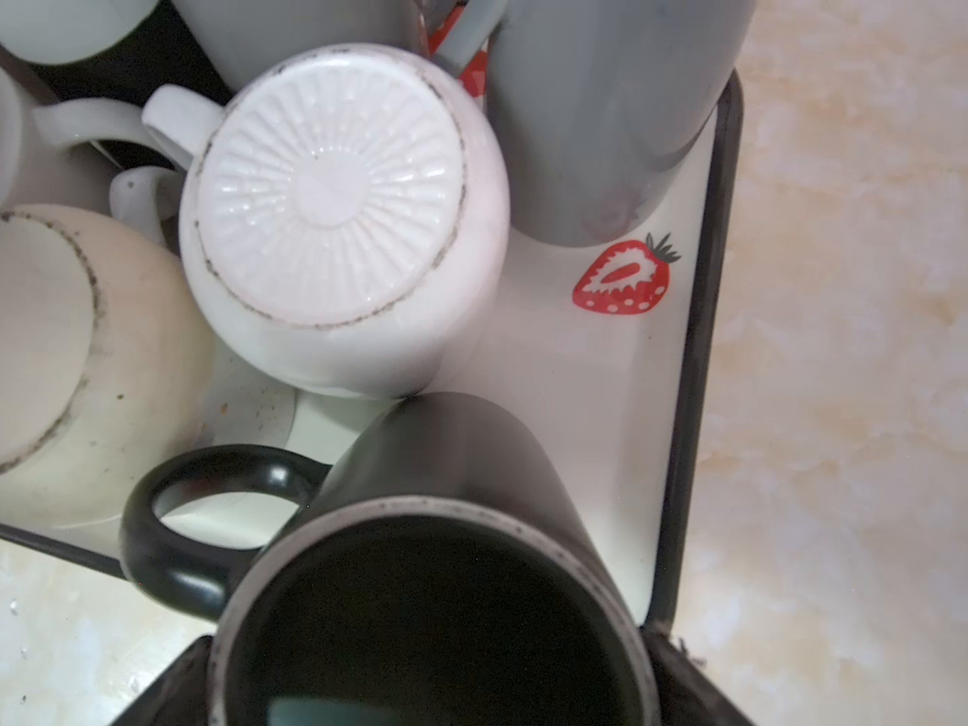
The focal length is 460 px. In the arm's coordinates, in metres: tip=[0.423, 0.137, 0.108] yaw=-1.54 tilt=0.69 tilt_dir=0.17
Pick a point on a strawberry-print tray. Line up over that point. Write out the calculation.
Strawberry-print tray: at (593, 351)
Spot straight below the gripper: (420, 657)
Gap right in the image ≈ 0.062 m
Gap up in the image ≈ 0.085 m
Image right, in the arm's axes = (cos(yaw), sin(yaw)) = (cos(-1.54), sin(-1.54)) = (0.031, -1.000)
Image up, in the arm's axes = (-sin(yaw), cos(yaw)) = (1.000, 0.031)
Move = gap right × image right + gap up × image up = 0.062 × (0.031, -1.000) + 0.085 × (1.000, 0.031) = (0.087, -0.059) m
Target = tip + move = (0.423, 0.137) + (0.087, -0.059) = (0.510, 0.078) m
Distance to move = √(0.087² + (-0.059)²) = 0.105 m
Lined up before the move (within 0.02 m)? 0.105 ≥ 0.02, so no
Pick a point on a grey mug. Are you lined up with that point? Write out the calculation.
Grey mug: at (607, 76)
Spot straight below the gripper: (420, 657)
Gap right in the image ≈ 0.051 m
Gap up in the image ≈ 0.132 m
Image right, in the arm's axes = (cos(yaw), sin(yaw)) = (cos(-1.54), sin(-1.54)) = (0.031, -1.000)
Image up, in the arm's axes = (-sin(yaw), cos(yaw)) = (1.000, 0.031)
Move = gap right × image right + gap up × image up = 0.051 × (0.031, -1.000) + 0.132 × (1.000, 0.031) = (0.134, -0.047) m
Target = tip + move = (0.423, 0.137) + (0.134, -0.047) = (0.557, 0.090) m
Distance to move = √(0.134² + (-0.047)²) = 0.142 m
Lined up (within 0.02 m)? 0.142 ≥ 0.02, so no
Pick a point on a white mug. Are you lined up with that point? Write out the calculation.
White mug: at (345, 210)
Spot straight below the gripper: (420, 657)
Gap right in the image ≈ -0.018 m
Gap up in the image ≈ 0.097 m
Image right, in the arm's axes = (cos(yaw), sin(yaw)) = (cos(-1.54), sin(-1.54)) = (0.031, -1.000)
Image up, in the arm's axes = (-sin(yaw), cos(yaw)) = (1.000, 0.031)
Move = gap right × image right + gap up × image up = -0.018 × (0.031, -1.000) + 0.097 × (1.000, 0.031) = (0.096, 0.021) m
Target = tip + move = (0.423, 0.137) + (0.096, 0.021) = (0.519, 0.158) m
Distance to move = √(0.096² + 0.021²) = 0.098 m
Lined up (within 0.02 m)? 0.098 ≥ 0.02, so no
